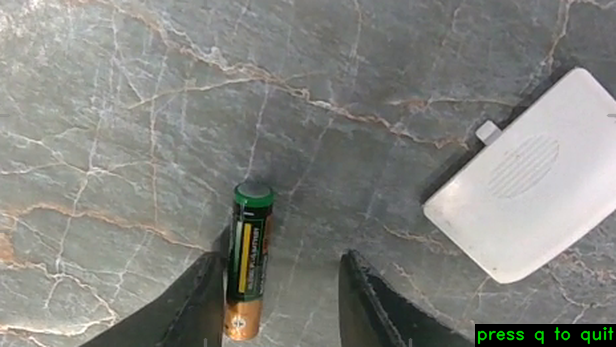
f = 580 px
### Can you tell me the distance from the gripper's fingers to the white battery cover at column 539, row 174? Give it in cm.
6.7

